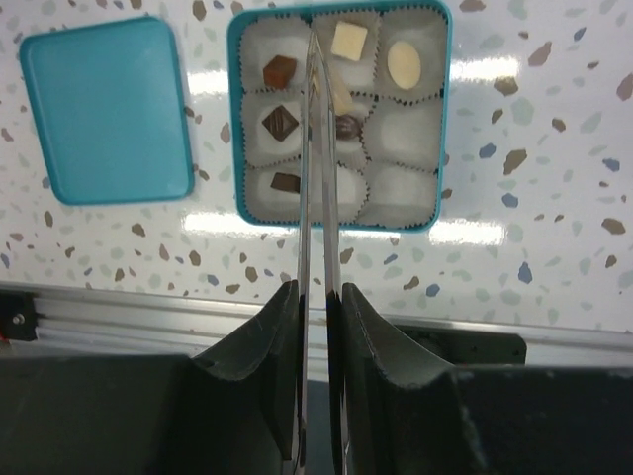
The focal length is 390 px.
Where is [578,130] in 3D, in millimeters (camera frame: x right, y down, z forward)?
(222, -99, 337)

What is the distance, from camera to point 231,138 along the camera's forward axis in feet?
1.171

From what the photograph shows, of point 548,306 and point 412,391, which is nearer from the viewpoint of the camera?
point 412,391

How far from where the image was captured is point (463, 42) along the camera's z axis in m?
0.338

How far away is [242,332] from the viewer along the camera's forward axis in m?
0.093

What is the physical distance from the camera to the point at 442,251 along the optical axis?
1.274 ft

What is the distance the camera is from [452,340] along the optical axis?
1.312ft

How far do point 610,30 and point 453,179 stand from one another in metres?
0.168

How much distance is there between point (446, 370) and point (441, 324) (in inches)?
15.64

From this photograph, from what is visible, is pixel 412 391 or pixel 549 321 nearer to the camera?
pixel 412 391

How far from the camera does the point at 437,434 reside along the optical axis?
0.031m

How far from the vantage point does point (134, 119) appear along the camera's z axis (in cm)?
42.1

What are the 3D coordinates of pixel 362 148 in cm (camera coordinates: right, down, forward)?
(3.5, -8.7, 36.0)

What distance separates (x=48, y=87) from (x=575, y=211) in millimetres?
565

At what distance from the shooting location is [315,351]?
0.444 meters

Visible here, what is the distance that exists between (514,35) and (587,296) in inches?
9.79

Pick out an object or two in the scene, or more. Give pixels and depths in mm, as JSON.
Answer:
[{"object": "chocolate", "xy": [280, 69], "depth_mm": 346}, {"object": "teal box", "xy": [442, 119], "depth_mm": 315}]

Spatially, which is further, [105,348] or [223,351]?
[105,348]
